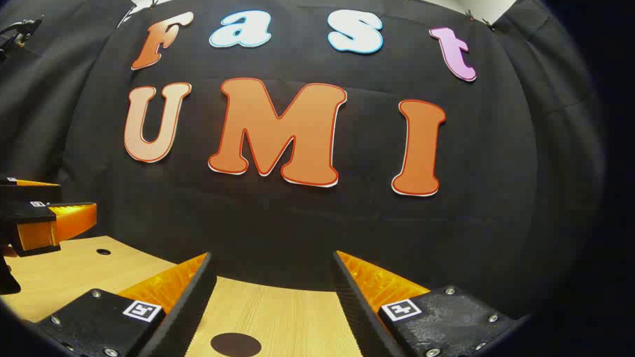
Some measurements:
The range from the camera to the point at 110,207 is 52.3 cm.
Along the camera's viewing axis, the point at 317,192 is 56.6 cm out.
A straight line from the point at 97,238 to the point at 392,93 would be 114.0 cm long.
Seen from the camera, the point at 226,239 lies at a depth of 55.8 cm.
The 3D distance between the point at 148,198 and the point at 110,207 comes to 20.9 cm.
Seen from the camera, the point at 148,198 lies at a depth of 54.0 cm.
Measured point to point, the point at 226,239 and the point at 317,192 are 29.3 cm apart.
